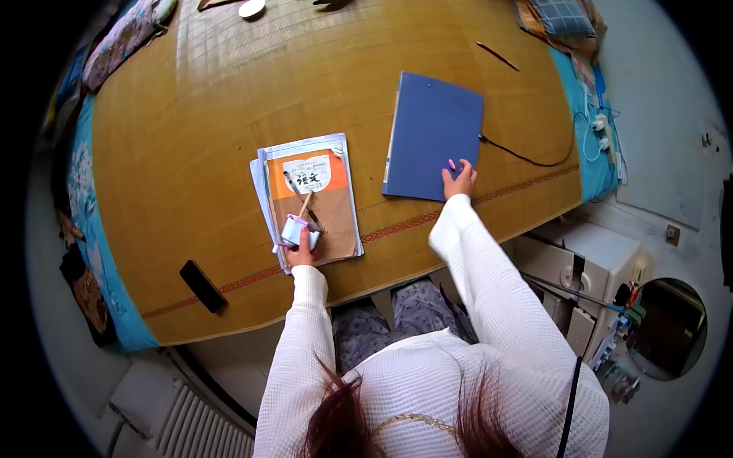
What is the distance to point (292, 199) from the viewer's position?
0.503m

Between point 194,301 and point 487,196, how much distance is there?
3.035 ft

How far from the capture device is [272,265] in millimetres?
545

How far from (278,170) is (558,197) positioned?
874mm

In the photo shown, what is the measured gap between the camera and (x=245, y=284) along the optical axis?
53.9 cm

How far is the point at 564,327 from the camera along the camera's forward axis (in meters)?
1.029

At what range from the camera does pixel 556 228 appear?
1091mm

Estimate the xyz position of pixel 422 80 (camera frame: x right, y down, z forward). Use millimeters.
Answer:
(94, -374, 478)

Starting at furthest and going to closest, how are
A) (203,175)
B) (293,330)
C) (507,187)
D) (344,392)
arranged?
(507,187), (203,175), (293,330), (344,392)

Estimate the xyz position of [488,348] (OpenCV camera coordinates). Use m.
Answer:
(0.131, 0.144, 0.249)

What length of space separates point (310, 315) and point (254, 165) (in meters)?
0.354

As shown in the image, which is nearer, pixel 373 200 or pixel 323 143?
pixel 323 143

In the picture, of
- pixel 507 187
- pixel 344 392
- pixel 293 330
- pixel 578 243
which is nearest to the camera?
pixel 344 392

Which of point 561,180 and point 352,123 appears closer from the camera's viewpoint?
point 352,123

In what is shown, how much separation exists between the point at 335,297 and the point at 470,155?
516 millimetres

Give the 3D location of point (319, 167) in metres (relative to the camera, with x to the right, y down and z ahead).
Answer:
(-0.143, -0.148, 0.496)

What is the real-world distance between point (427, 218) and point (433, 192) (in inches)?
2.75

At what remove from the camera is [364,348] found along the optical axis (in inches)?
16.80

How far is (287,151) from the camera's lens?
1.552ft

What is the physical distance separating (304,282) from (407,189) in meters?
0.310

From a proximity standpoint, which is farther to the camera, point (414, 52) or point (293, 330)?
point (414, 52)

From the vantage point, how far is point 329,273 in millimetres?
595

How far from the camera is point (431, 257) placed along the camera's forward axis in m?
0.609
